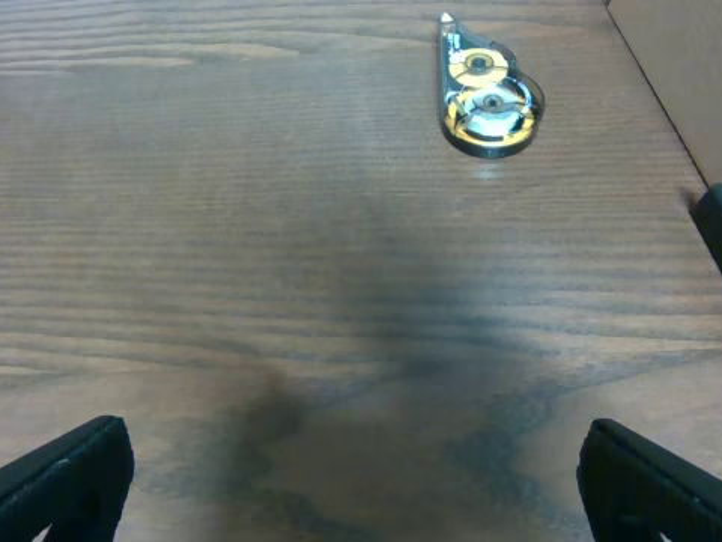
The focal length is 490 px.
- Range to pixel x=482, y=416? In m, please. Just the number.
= 0.173
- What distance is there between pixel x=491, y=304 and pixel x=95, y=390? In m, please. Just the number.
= 0.158
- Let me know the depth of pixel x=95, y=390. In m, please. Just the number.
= 0.186
